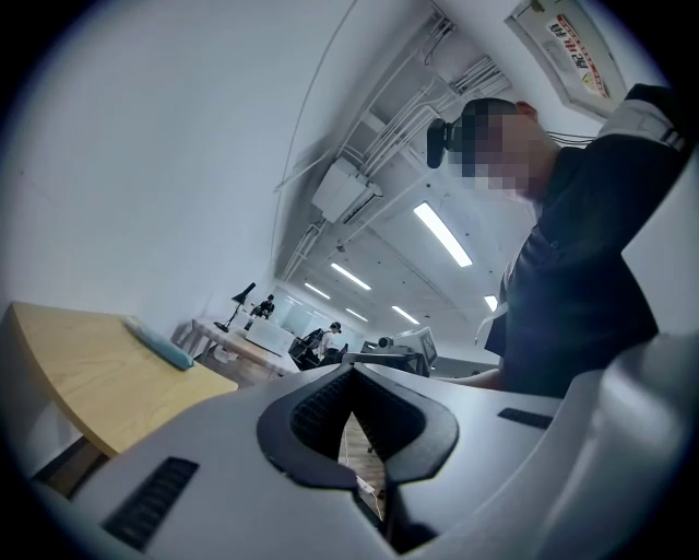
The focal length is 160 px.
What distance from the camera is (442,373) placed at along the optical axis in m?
4.685

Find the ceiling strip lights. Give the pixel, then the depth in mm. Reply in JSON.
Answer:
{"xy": [441, 234], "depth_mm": 1960}

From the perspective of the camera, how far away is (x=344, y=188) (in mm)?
2062

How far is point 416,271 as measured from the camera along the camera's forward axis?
371.9 cm

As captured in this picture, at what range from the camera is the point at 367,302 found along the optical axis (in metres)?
5.726

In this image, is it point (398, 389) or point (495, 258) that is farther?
point (495, 258)

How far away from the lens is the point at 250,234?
5.002 ft

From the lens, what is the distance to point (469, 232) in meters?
2.287

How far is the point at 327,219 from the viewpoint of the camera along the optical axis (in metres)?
2.722

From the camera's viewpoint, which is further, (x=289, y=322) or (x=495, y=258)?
(x=289, y=322)

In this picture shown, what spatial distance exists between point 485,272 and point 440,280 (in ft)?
3.480

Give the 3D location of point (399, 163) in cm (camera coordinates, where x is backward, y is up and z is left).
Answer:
(-196.8, 164.4, -67.7)

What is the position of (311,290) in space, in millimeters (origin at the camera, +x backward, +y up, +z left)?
(-5422, -309, 1298)

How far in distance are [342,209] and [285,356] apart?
2161 millimetres

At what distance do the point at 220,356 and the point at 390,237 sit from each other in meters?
3.796

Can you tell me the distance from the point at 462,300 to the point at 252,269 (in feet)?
15.754

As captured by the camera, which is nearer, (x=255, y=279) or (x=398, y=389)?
(x=398, y=389)

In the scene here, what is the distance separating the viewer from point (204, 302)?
125.8cm
